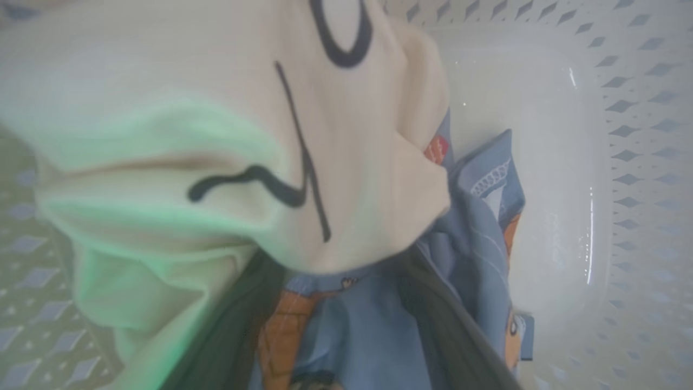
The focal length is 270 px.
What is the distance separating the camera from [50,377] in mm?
117

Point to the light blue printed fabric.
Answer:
[477,216]

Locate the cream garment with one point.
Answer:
(217, 136)
